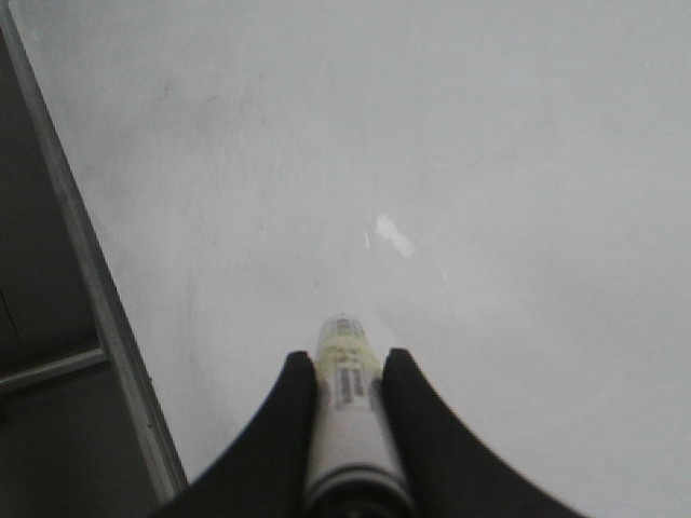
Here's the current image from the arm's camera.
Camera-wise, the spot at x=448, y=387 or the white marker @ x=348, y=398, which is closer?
white marker @ x=348, y=398
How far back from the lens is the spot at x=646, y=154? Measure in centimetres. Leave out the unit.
18.8
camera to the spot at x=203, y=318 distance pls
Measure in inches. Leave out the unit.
11.2
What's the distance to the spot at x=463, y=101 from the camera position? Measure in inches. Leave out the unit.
9.3
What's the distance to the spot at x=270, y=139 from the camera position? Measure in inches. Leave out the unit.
11.7
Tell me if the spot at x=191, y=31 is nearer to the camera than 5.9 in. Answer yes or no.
No.
